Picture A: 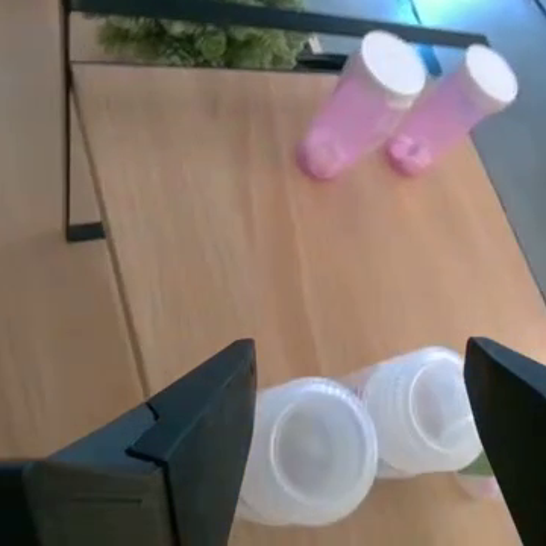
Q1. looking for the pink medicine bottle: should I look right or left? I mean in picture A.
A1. Right

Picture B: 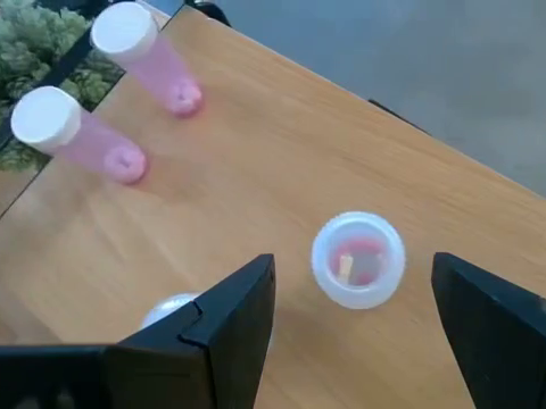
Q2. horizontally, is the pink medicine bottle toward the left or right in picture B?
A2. Left

